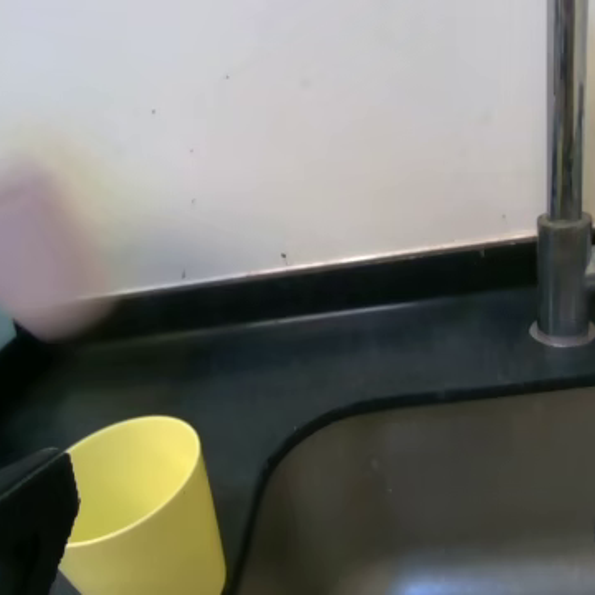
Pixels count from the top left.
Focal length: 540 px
If you rotated this photo by 180 degrees, would the loose yellow cup be the higher of the two, compared with the faucet?
Yes.

Turn this picture upside down. Is the faucet then on the right or left of the loose yellow cup?
Left.

Scanning the photo from right to left, which object comes up first: the faucet or the loose yellow cup?
The faucet.

